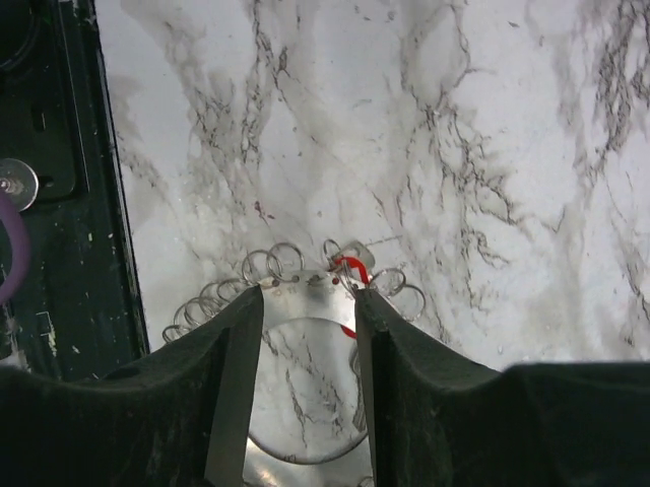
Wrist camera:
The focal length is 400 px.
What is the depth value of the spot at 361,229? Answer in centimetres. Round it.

23 centimetres

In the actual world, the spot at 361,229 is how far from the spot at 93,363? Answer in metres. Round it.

0.17 metres

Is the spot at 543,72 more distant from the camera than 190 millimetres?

yes

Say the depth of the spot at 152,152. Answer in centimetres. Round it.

23 centimetres

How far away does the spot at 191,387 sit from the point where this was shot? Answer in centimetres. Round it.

6 centimetres

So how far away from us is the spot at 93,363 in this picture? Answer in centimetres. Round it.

23 centimetres

